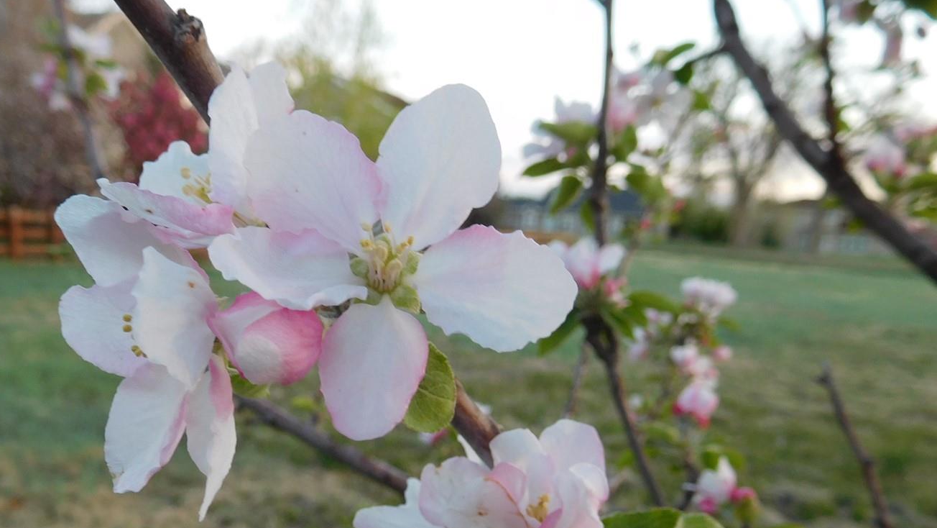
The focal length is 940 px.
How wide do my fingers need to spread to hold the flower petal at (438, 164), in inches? 0.6 inches
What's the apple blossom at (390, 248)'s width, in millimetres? 42 millimetres
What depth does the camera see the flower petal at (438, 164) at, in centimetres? 11.8 centimetres
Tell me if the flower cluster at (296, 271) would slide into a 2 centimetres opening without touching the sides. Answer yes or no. No
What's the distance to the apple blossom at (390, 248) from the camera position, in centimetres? 11.9 centimetres
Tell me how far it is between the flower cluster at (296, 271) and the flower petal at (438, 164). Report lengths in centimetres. 2.3 centimetres
